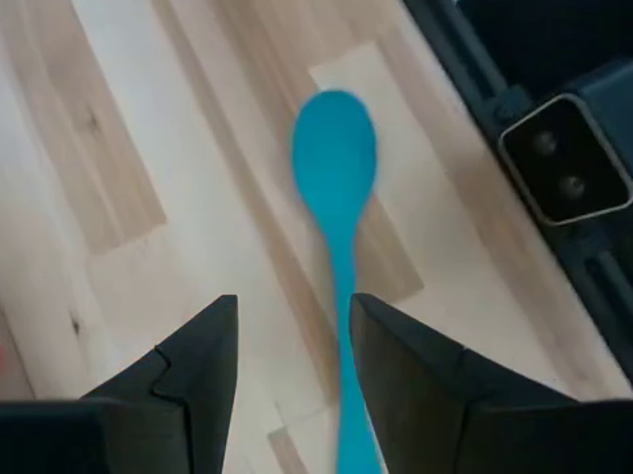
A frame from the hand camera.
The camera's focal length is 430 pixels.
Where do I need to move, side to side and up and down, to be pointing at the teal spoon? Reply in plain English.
2.2 centimeters right and 3.5 centimeters up to line up with the teal spoon.
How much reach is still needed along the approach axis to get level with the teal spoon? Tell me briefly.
10.2 centimeters from the fingertips.
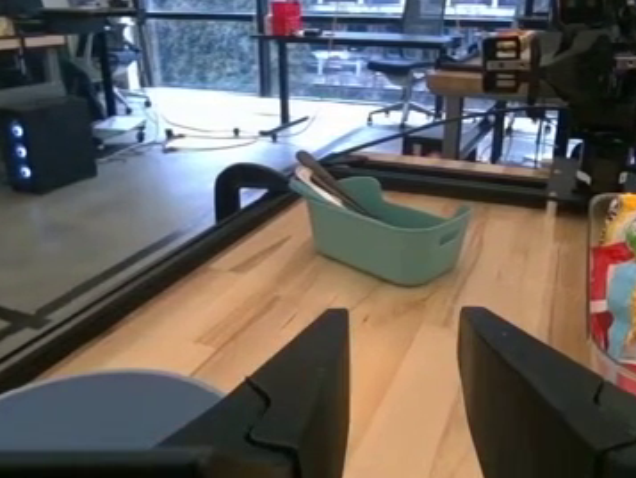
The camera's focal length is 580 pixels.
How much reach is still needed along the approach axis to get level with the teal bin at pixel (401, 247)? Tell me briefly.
36.8 centimeters from the fingertips.
